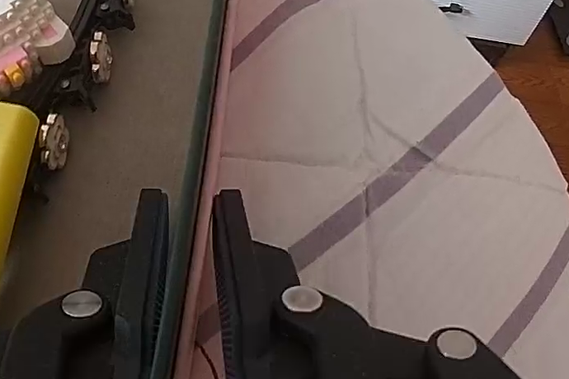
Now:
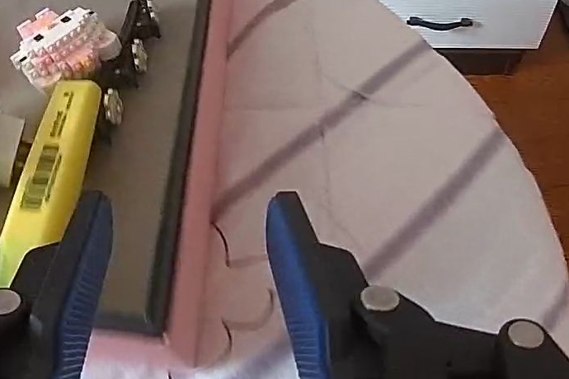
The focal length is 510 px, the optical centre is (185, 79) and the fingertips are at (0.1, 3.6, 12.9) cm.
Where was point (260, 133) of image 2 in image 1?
[277, 200]
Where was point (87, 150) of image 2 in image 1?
[11, 219]
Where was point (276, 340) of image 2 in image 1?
out of view
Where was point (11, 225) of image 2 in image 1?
out of view
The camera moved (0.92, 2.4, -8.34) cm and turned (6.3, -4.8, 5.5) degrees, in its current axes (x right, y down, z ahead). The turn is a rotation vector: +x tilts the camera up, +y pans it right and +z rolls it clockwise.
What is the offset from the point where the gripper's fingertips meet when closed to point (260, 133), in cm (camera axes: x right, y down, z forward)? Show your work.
Same point in image 1: (277, 200)
Lens distortion: small
Without the rotation = (277, 200) rotated by (-6.3, 4.8, -5.5) degrees = (340, 252)
Disparity in y = 252 - 133 = 119 px
Pixels from centre = 252 - 79 = 173 px
Depth = (focal length × move down - pixels from centre × move ahead) / disparity = (510 × 2.4 - 173 × (-8.34)) / 119 = (1224 - (-1442.82)) / 119 = 2666.82 / 119 = 22.4 cm
Right of the camera = (x - centre x) × depth / focal length = (260 - 185) × 22.4 / 510 = 3.3 cm
Down from the camera = (y - centre y) × depth / focal length = (133 - 79) × 22.4 / 510 = 2.4 cm
From the fingertips = (right, down, depth) - fingertips = (3.3, 2.4, 22.4) - (0.1, 3.6, 12.9) = (3.2, -1.2, 9.5) cm
Between the fingers? no
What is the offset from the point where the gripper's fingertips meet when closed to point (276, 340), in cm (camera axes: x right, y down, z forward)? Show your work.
Same point in image 1: out of view, so can't triangulate
Depth by eye ≈ 15.7 cm
Right of the camera ≈ 3.1 cm
Down from the camera ≈ 9.0 cm
From the fingertips = (right, down, depth) - fingertips = (3.1, 9.0, 15.7) - (0.1, 3.6, 12.9) = (3.0, 5.4, 2.8) cm
Between the fingers? no
